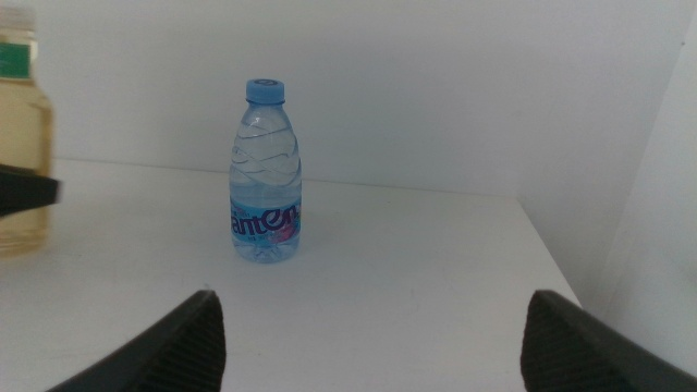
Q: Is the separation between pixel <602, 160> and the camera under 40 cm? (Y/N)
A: N
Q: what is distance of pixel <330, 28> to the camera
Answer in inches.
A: 22.2
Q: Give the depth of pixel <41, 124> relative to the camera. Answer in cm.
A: 42.2
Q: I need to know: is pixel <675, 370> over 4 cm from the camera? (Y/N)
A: Y
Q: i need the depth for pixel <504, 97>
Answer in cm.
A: 59.0
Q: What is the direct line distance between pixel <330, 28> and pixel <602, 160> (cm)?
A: 37.4
